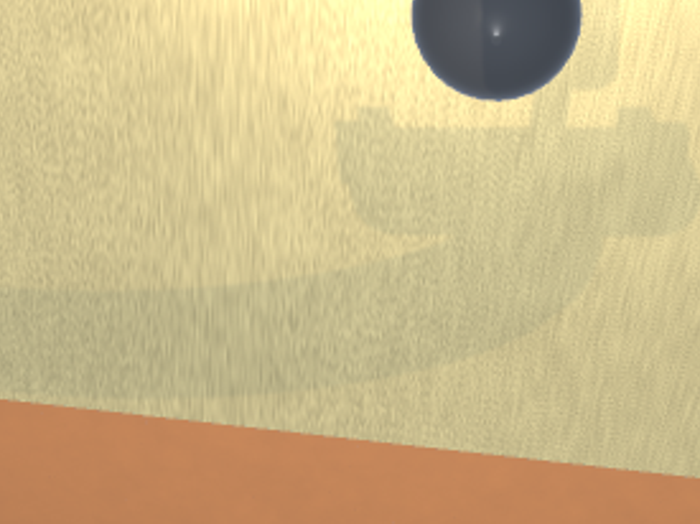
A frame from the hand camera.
The ball near column 497, row 13 has a depth from the camera of 309 mm.
From pixel column 624, row 220 to the ball near column 497, row 13 it is 157 mm.
Looking through the camera, pixel column 375, row 194 is about 435 mm away.
Pixel column 624, row 220 sits 421 mm from the camera.
From the lens, pixel column 696, row 151 is about 396 mm away.
In the comparison between pixel column 14, row 314 and pixel column 658, row 62, the closer to the camera is pixel column 658, row 62.
The estimated distance from pixel column 658, row 62 to pixel column 375, row 194 is 152 mm.
